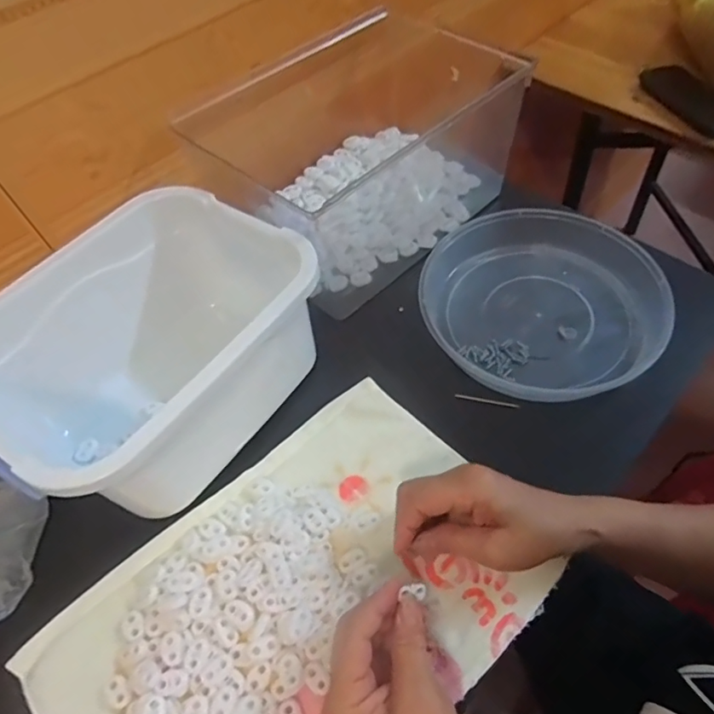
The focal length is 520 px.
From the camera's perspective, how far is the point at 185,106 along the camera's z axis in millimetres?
556

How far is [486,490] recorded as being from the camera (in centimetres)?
31.3

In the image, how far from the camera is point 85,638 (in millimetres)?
380

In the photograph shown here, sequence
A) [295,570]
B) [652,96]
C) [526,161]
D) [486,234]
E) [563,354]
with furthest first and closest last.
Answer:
[526,161]
[652,96]
[486,234]
[563,354]
[295,570]

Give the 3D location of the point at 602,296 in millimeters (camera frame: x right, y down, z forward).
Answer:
(258, -62, 520)

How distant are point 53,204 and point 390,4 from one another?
427mm

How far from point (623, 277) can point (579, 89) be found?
19.55 inches

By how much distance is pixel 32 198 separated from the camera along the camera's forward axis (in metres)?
0.491

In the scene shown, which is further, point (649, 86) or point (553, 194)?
point (553, 194)

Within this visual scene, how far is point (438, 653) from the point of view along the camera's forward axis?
33.0 centimetres

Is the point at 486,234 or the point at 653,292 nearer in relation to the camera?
the point at 653,292

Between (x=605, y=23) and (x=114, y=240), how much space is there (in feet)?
3.086

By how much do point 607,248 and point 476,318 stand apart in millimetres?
165

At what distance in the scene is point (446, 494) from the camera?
1.054 feet

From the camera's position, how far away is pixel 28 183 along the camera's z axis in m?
0.484

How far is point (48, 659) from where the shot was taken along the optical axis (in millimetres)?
375

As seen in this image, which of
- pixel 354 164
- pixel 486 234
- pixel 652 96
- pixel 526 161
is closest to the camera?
pixel 486 234

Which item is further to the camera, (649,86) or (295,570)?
(649,86)

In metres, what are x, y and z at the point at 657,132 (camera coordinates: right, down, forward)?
(0.447, -0.330, 0.752)

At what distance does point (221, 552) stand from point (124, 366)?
222 millimetres

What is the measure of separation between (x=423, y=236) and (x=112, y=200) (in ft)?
1.010

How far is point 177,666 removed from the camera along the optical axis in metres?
0.346

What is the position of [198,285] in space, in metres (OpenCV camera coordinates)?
(-0.149, -0.066, 0.539)
